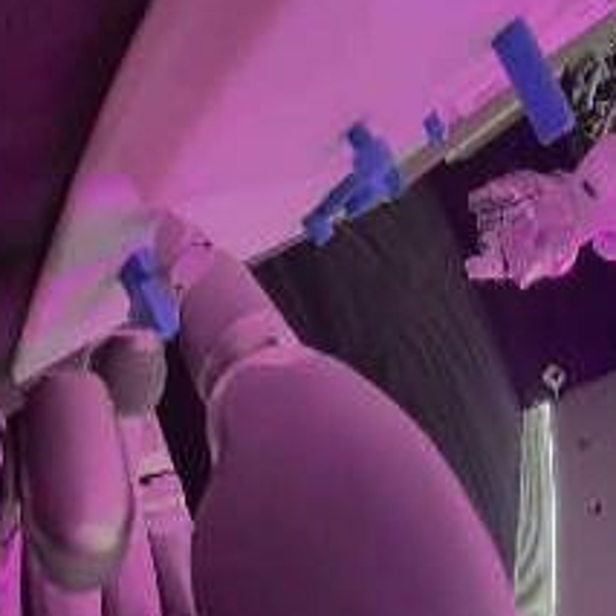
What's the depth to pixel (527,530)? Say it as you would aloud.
one thousand seven hundred seventy-one millimetres

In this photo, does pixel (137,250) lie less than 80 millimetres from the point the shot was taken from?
no

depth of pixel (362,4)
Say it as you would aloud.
sixty-two millimetres

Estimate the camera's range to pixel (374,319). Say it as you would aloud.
one thousand two hundred eighty-five millimetres

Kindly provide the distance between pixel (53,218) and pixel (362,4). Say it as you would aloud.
seventy-eight millimetres

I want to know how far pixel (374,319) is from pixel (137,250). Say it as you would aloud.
one thousand one hundred ninety-three millimetres

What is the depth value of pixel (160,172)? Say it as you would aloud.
sixty-six millimetres

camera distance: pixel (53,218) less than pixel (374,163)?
yes

